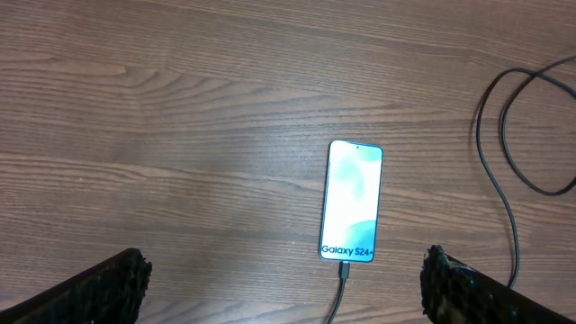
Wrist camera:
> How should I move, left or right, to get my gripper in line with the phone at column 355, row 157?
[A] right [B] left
A
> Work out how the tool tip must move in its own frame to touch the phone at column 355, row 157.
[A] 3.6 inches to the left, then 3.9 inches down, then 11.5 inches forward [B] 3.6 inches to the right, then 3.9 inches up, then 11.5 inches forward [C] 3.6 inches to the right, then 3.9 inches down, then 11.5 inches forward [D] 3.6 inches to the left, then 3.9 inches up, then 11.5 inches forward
C
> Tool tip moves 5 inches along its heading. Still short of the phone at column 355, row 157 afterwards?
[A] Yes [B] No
A
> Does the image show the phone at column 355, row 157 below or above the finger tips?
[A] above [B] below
A
